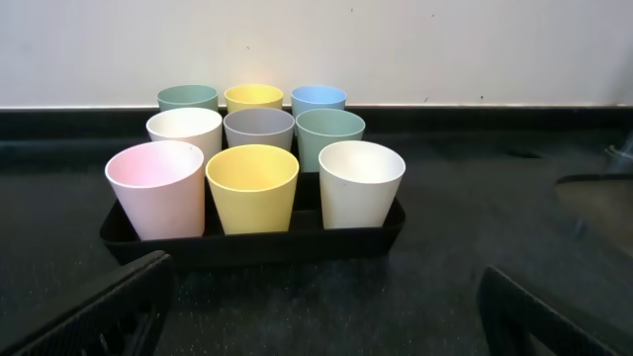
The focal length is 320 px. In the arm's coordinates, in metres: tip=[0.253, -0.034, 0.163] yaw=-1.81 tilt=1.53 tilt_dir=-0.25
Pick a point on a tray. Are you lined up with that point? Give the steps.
Tray: at (247, 246)
Spot straight below the gripper: below the image
Gap right in the image: about -0.055 m
Gap up in the image: about 0.137 m
Image right, in the arm's axes = (cos(yaw), sin(yaw)) = (cos(-1.81), sin(-1.81)) = (-0.237, -0.972)
Image up, in the arm's axes = (-sin(yaw), cos(yaw)) = (0.972, -0.237)
Move = gap right * image right + gap up * image up = -0.055 * (-0.237, -0.972) + 0.137 * (0.972, -0.237) = (0.146, 0.021) m
Target = tip + move = (0.253, -0.034) + (0.146, 0.021) = (0.399, -0.013) m
Length of the move = sqrt(0.146^2 + 0.021^2) = 0.148 m
Lined up (within 0.02 m)? 0.148 >= 0.02, so no
